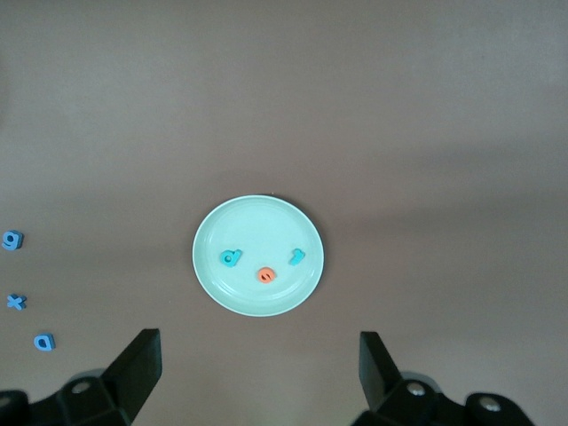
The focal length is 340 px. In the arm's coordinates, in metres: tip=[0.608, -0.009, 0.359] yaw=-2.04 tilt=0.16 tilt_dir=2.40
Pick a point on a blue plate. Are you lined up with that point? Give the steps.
Blue plate: pixel (257, 248)
Where the gripper would land: (286, 191)
Error right in the image ≈ -0.045 m
Error up in the image ≈ -0.087 m
Image right, in the arm's axes = (cos(yaw), sin(yaw)) = (cos(-2.04), sin(-2.04)) = (-0.452, -0.892)
Image up, in the arm's axes = (-sin(yaw), cos(yaw)) = (0.892, -0.452)
Move = error right · image right + error up · image up = -0.045 · (-0.452, -0.892) + (-0.087) · (0.892, -0.452) = (-0.057, 0.079) m
New position = tip + move = (0.608, -0.009) + (-0.057, 0.079) = (0.551, 0.070) m
Length of the move = √((-0.057)² + 0.079²) = 0.097 m
Lined up (within 0.02 m)? 0.097 ≥ 0.02, so no
